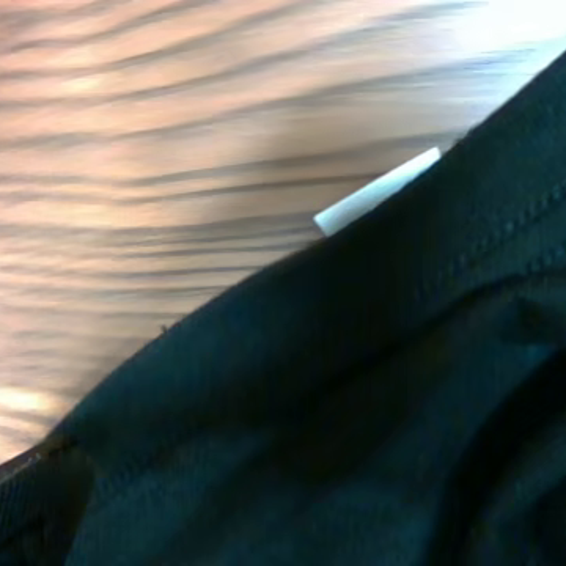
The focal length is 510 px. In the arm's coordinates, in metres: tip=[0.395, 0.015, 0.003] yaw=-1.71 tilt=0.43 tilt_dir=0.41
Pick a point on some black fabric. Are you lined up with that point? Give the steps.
Black fabric: at (549, 321)
Where the gripper would land: (323, 439)
Gap right in the image ≈ 0.043 m
Gap up in the image ≈ 0.027 m
Image right, in the arm's axes = (cos(yaw), sin(yaw)) = (cos(-1.71), sin(-1.71)) = (-0.139, -0.990)
Image up, in the arm's axes = (-sin(yaw), cos(yaw)) = (0.990, -0.139)
Move = gap right * image right + gap up * image up = 0.043 * (-0.139, -0.990) + 0.027 * (0.990, -0.139) = (0.021, -0.046) m
Target = tip + move = (0.395, 0.015) + (0.021, -0.046) = (0.416, -0.031) m
Distance to move = sqrt(0.021^2 + (-0.046)^2) = 0.051 m
Lined up (within 0.02 m)? 0.051 >= 0.02, so no
